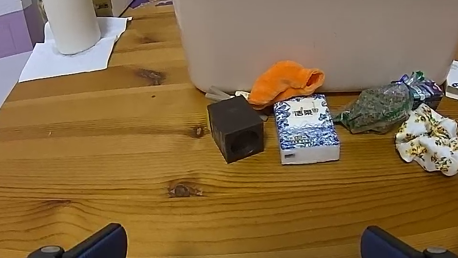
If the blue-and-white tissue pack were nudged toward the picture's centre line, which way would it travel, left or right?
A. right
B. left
B

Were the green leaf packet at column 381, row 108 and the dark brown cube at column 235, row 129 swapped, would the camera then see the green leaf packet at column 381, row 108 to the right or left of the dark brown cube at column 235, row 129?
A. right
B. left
B

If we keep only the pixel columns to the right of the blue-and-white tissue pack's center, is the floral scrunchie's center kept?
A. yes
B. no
A

